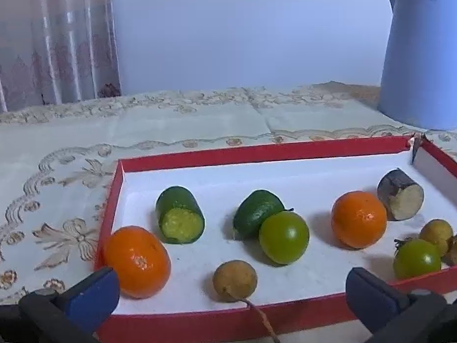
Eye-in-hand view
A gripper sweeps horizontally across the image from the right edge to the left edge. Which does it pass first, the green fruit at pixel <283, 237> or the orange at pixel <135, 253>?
the green fruit
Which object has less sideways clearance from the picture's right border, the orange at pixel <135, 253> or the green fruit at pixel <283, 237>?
the green fruit
